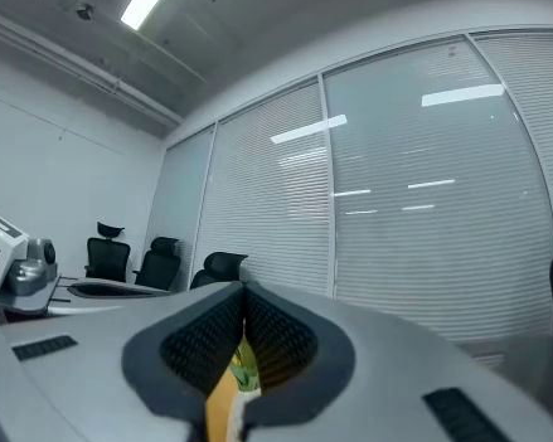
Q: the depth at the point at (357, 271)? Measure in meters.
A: about 0.86m
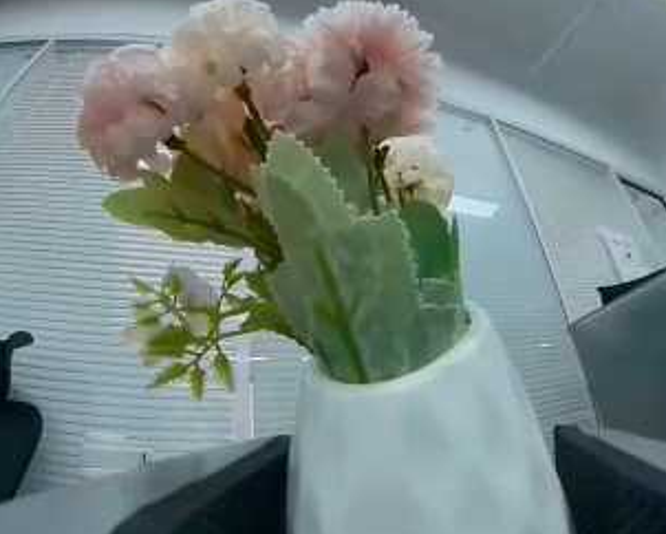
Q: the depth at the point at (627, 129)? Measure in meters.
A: about 2.25m
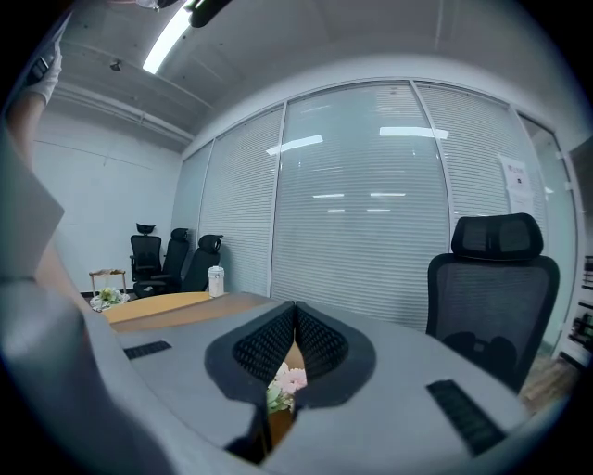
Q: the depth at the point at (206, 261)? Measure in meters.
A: about 1.06m
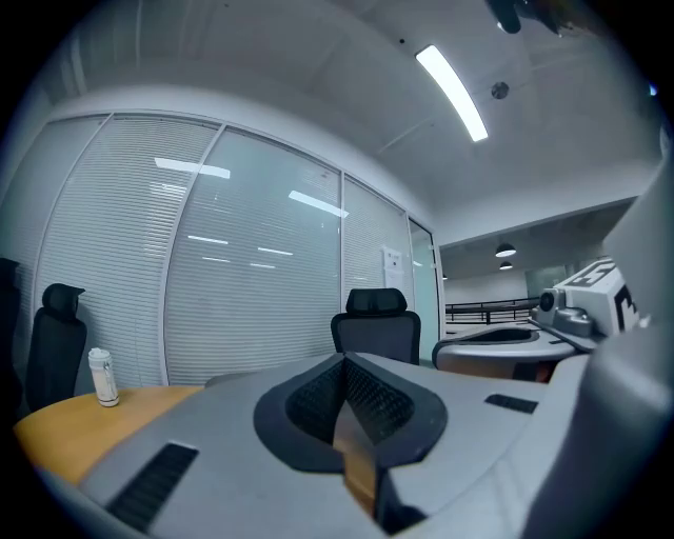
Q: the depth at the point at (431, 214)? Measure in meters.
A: about 2.54m
